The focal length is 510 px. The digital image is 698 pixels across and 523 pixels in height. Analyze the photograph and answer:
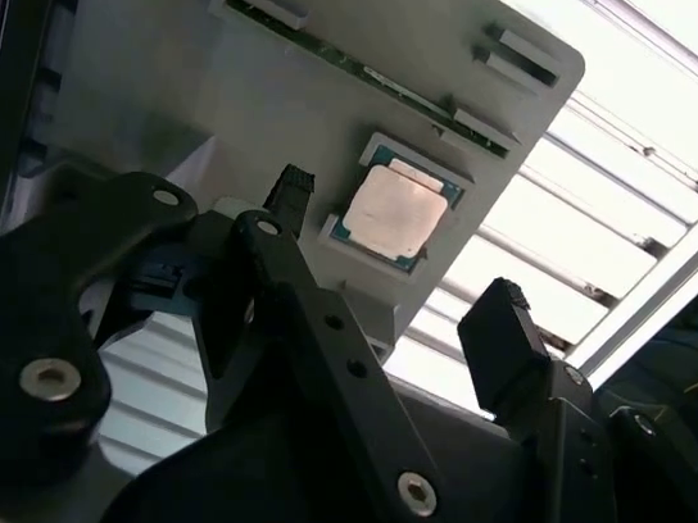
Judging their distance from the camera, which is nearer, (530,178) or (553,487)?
(553,487)

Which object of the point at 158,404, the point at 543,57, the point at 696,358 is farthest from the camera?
the point at 696,358

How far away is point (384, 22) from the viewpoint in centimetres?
22.7

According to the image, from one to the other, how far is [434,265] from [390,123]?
83mm

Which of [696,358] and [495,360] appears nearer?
[495,360]

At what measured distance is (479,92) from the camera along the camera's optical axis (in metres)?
0.239

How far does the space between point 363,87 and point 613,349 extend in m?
0.224

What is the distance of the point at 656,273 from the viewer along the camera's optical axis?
286 mm

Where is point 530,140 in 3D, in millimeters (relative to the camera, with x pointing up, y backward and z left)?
(60, -247, -89)

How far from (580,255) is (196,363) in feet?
0.816

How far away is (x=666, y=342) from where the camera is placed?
1.234 meters

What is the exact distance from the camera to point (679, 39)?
22.9cm

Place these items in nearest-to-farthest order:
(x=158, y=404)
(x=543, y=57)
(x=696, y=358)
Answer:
(x=543, y=57)
(x=158, y=404)
(x=696, y=358)

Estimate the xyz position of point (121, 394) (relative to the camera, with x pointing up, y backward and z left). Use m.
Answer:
(-0.092, -0.354, 0.158)

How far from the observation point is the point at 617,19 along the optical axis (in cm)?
22.7

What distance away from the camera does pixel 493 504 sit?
0.248 ft

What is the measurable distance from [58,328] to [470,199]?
225 mm

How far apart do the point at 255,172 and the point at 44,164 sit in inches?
3.99

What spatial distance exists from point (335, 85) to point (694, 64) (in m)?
0.170

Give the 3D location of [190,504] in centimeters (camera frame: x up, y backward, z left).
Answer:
(-2.9, -6.0, 1.9)

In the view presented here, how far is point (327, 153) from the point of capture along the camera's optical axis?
0.257 m

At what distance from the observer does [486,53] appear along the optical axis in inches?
9.07

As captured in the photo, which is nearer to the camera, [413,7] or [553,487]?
[553,487]
